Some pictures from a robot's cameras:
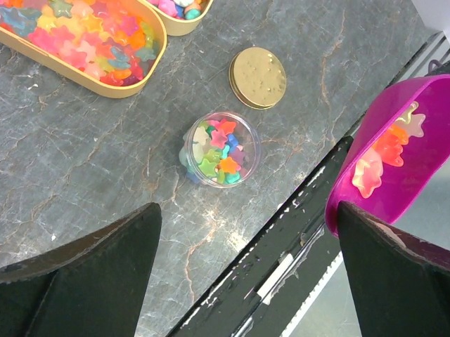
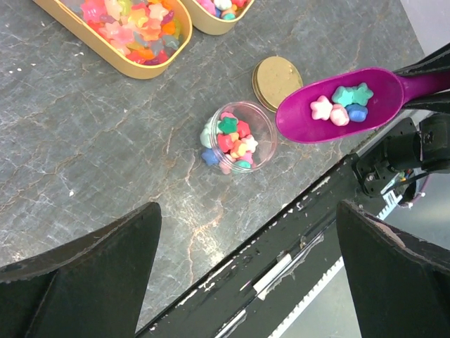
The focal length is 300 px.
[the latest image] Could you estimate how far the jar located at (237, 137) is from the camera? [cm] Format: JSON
{"result_cm": 38.9}
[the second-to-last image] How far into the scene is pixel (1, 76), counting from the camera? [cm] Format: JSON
{"result_cm": 30.6}
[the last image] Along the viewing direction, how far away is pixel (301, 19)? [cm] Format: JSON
{"result_cm": 48.9}
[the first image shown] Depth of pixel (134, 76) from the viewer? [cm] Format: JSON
{"result_cm": 32.8}
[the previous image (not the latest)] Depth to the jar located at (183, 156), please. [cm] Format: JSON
{"result_cm": 34.6}
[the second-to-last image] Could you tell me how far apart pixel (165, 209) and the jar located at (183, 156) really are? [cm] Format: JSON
{"result_cm": 6.4}
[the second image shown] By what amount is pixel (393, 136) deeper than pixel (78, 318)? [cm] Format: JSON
{"result_cm": 43.1}
